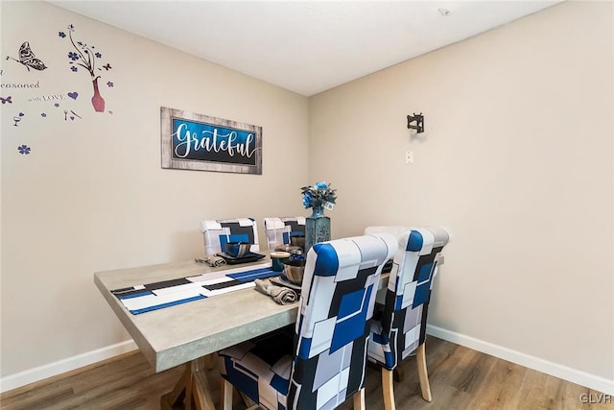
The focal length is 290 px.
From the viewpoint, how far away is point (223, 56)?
2564mm

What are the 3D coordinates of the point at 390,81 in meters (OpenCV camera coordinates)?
(0.78, -1.15, 2.74)

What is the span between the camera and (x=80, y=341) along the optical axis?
2020 mm

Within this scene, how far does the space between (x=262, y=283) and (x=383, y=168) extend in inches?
76.4

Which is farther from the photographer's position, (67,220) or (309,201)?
(67,220)

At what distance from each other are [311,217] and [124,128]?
163cm

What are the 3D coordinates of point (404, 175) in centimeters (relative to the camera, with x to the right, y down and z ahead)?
(88, -27, 266)

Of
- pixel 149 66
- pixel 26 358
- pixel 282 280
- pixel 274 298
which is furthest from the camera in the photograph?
pixel 149 66

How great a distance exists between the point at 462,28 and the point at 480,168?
1023mm

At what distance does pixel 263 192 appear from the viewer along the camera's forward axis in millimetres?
3125

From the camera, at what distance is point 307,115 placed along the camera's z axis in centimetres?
357

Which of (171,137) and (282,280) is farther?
(171,137)

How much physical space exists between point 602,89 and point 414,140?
1165 mm

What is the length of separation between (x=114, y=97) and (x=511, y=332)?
3.30 metres

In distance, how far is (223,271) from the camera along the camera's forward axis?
5.30 ft

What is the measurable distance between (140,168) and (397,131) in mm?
2195

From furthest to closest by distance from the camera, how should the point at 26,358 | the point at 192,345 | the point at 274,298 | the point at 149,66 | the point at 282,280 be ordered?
1. the point at 149,66
2. the point at 26,358
3. the point at 282,280
4. the point at 274,298
5. the point at 192,345

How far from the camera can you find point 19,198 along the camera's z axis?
1.79 meters

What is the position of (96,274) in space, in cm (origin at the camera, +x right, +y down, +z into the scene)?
(-104, 34, 146)

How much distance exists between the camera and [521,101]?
2016 millimetres

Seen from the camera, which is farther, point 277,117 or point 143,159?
point 277,117

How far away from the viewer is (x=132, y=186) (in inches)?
87.8

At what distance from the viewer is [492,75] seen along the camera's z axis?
214cm
